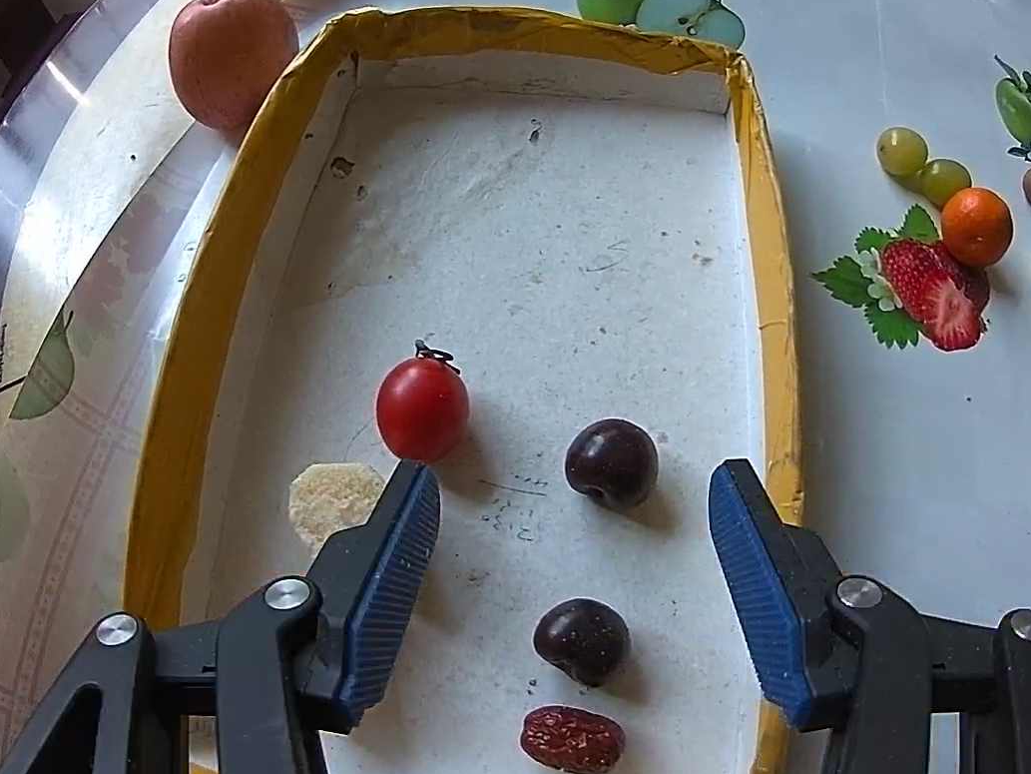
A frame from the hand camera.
Distance, the tray at <555, 198> to the red cherry tomato at <422, 400>?
Answer:
about 10.7 centimetres
Can you tell whether the red cherry tomato at <422, 400> is broader than 5.9 centimetres?
Answer:
no
Of the two, the red cherry tomato at <422, 400> and the tray, which is closest to the camera?
Answer:
the red cherry tomato
So how far away from us is the apple-like fruit at <234, 40> in this picture?
Answer:
about 23.1 centimetres
